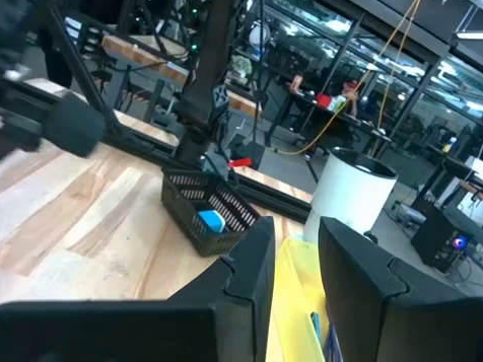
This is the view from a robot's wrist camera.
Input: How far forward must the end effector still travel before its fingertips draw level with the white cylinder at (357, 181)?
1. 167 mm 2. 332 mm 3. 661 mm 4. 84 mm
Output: 2
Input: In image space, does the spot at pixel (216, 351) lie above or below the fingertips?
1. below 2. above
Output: 1
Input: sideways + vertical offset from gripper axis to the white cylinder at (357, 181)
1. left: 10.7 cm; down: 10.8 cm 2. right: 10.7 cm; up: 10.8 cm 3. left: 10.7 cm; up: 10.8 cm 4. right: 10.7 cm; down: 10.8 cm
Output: 4
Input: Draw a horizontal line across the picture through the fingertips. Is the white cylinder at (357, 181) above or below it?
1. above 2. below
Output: 1
